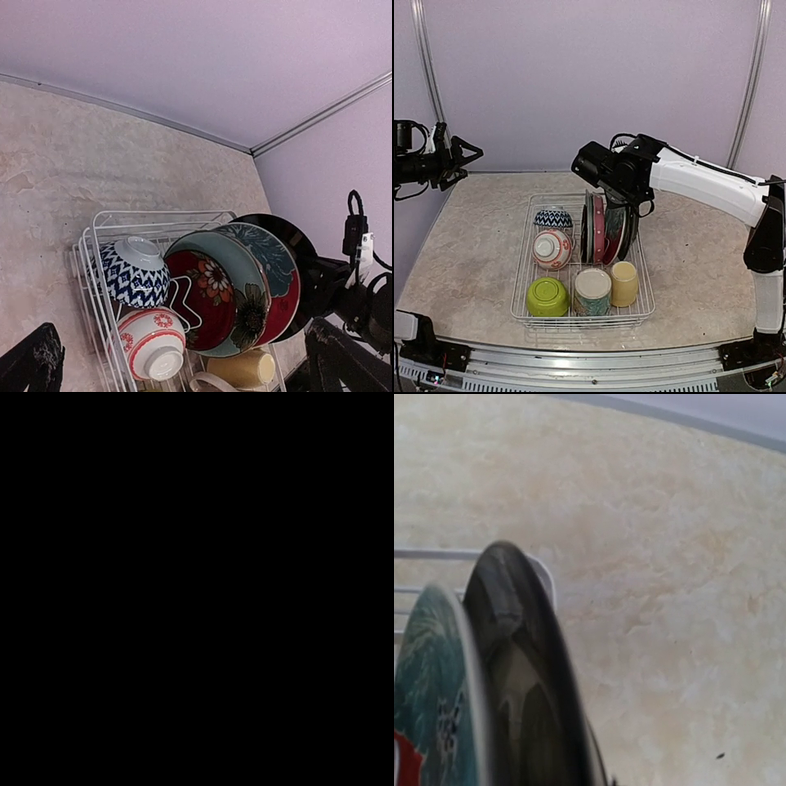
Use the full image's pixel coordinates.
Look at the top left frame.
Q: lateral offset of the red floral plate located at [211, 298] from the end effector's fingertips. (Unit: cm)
4.6 cm to the right.
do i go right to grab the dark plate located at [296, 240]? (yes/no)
Yes.
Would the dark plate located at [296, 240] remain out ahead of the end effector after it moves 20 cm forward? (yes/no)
Yes.
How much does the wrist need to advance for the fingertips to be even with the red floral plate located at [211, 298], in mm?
230 mm.
